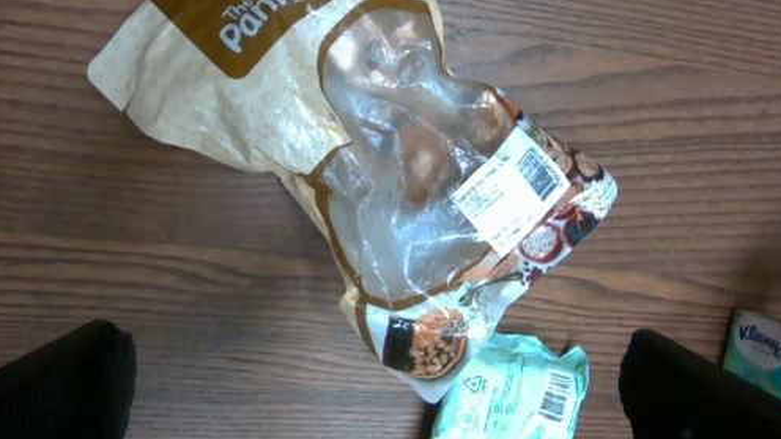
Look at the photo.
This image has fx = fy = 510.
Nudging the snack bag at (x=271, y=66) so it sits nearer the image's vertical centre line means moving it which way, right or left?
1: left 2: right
2

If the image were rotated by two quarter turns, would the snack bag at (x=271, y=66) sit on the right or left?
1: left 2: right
2

